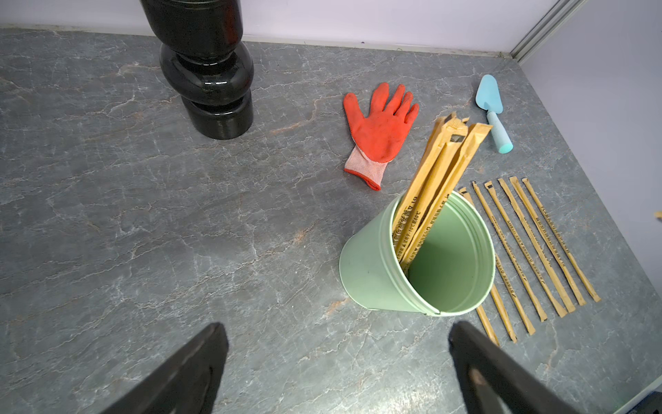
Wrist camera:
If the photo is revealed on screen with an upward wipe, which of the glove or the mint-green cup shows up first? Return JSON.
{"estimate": "the mint-green cup"}

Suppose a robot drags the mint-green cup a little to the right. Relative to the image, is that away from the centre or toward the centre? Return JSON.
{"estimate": "away from the centre"}

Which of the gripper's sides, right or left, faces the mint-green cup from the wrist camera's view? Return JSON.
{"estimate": "right"}

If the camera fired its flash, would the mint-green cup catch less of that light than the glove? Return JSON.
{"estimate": "no"}

